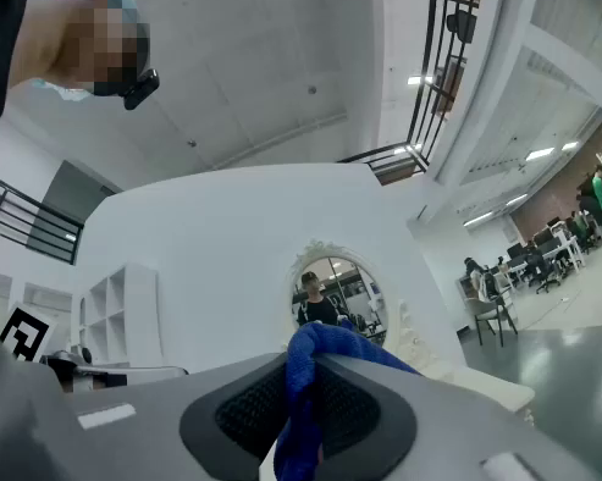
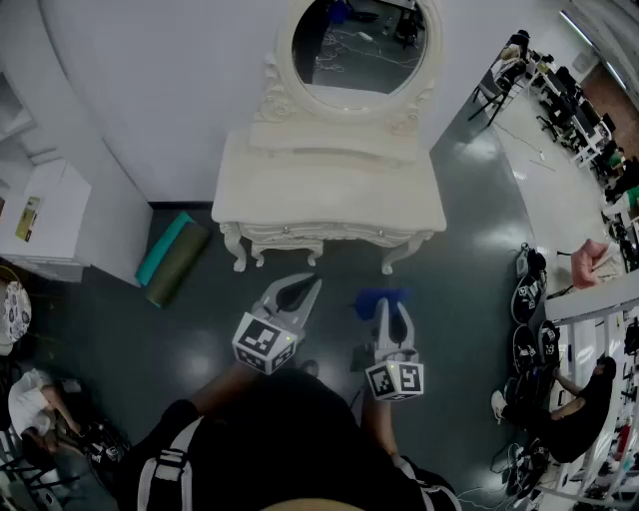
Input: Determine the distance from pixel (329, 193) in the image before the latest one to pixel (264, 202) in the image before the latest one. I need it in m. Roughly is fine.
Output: About 0.4 m.
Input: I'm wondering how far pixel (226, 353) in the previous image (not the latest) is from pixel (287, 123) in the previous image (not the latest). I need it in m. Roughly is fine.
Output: The distance is about 5.0 m.
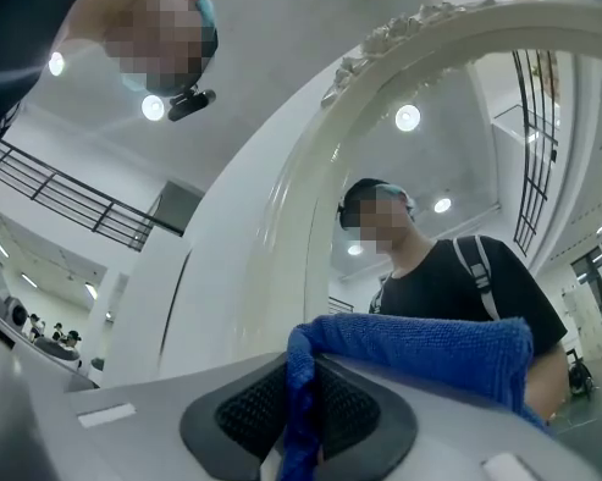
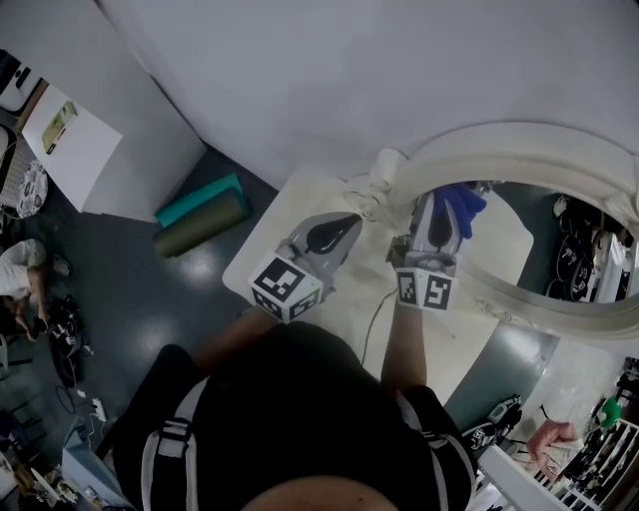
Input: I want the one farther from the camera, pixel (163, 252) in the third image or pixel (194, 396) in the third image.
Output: Pixel (163, 252) in the third image is deeper.
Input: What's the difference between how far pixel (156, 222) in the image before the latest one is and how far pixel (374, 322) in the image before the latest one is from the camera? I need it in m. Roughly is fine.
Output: By about 3.1 m.
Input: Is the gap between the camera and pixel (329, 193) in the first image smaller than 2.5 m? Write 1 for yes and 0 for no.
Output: 1
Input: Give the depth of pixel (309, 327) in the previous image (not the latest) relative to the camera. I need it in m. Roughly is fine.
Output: Close to 0.1 m.
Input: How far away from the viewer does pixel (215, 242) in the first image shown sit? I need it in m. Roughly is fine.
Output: The depth is 1.2 m.
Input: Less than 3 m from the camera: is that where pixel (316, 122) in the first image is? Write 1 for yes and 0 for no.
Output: 0
